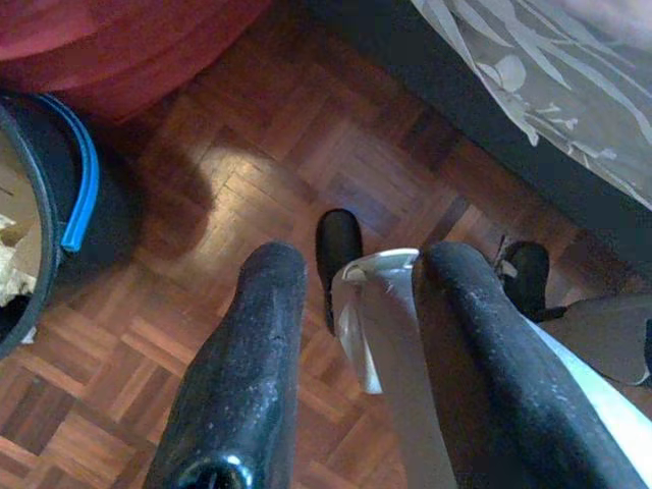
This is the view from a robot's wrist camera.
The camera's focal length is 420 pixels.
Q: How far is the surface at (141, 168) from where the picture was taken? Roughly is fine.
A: 60 centimetres.
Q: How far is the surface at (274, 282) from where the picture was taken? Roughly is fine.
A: 8 centimetres.
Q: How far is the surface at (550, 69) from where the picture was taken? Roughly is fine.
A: 30 centimetres.
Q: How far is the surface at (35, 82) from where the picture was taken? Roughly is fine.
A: 34 centimetres.
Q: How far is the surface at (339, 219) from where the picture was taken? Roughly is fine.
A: 61 centimetres.
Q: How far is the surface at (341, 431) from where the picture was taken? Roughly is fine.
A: 67 centimetres.
